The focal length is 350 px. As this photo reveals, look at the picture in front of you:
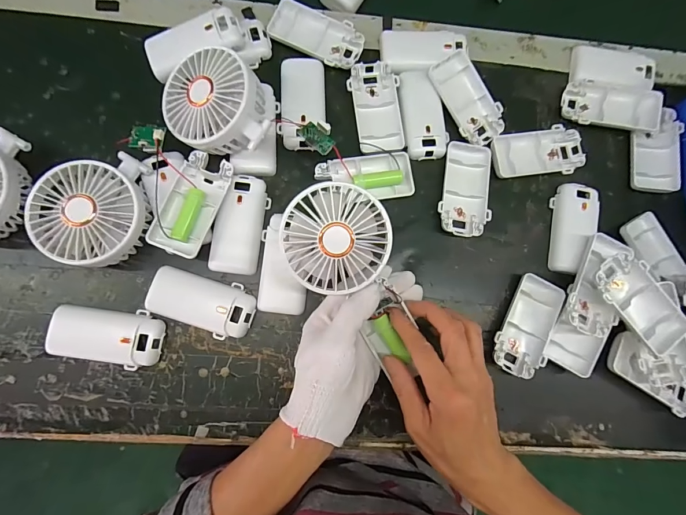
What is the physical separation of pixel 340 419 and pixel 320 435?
0.78 inches

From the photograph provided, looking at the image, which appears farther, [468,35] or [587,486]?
[587,486]

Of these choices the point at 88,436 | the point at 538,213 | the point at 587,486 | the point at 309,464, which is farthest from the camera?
the point at 587,486

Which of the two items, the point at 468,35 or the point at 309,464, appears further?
the point at 468,35

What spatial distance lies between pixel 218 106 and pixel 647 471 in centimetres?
144.5

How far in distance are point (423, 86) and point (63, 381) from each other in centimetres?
43.8

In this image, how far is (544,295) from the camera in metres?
0.347

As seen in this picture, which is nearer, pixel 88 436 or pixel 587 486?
pixel 88 436

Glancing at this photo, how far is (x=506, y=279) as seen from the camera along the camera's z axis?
0.361 meters

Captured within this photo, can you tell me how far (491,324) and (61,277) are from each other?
40.8 cm

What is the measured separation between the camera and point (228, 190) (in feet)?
1.064

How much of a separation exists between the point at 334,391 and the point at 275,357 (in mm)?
89

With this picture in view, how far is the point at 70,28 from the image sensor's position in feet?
1.169

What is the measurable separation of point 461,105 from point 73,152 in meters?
0.389

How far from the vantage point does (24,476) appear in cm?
99.9

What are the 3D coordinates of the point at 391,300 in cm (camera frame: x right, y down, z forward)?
(4.2, 3.7, 30.5)

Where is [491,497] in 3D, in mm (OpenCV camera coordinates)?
(110, 176, 260)

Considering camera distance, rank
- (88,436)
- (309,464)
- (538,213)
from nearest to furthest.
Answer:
(309,464) → (88,436) → (538,213)

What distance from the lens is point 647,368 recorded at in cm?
33.5

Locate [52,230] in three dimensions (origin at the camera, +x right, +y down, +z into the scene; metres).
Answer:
(-0.237, -0.022, 0.289)

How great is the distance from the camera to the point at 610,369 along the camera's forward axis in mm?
344

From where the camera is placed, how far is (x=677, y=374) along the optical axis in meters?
0.336

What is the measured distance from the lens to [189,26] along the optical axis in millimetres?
336
